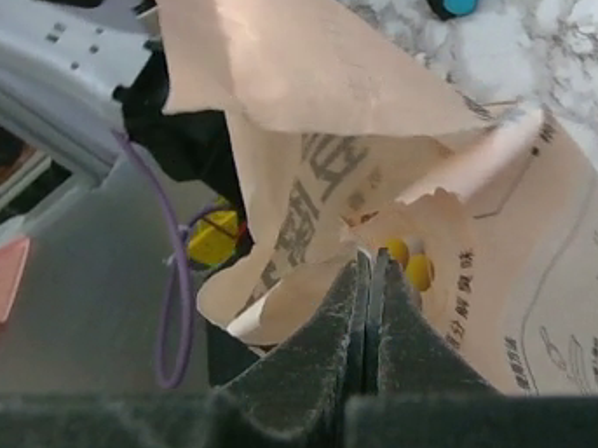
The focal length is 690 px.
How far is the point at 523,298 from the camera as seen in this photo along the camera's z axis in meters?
0.157

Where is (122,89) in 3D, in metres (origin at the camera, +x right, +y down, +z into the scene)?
(-0.124, -0.097, 0.508)

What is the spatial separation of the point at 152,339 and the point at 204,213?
0.123m

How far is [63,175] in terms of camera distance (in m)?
2.581

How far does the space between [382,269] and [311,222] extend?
3.9 centimetres

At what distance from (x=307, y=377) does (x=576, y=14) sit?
1.495 ft

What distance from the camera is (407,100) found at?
0.147 meters

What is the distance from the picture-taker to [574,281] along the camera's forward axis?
16.8cm

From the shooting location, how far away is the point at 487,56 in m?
0.507

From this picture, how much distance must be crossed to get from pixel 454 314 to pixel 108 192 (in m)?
0.757

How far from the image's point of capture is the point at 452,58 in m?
0.537

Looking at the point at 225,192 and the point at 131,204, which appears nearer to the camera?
the point at 225,192

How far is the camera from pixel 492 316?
0.152 metres

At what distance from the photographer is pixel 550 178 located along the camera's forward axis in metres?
0.164

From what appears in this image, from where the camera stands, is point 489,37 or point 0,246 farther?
point 0,246

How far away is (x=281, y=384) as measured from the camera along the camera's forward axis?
84 mm

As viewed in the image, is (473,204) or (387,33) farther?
(387,33)

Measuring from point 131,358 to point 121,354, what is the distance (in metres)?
0.020

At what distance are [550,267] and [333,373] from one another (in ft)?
0.312

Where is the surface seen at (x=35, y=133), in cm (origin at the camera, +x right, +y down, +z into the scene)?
(-30.4, -10.7, 84.7)

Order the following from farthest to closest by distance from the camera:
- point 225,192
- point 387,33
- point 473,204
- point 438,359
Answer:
point 387,33 → point 225,192 → point 473,204 → point 438,359

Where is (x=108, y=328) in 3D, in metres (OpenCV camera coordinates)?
(-0.173, 0.095, 0.670)

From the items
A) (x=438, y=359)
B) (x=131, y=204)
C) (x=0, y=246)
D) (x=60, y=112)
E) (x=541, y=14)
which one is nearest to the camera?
(x=438, y=359)
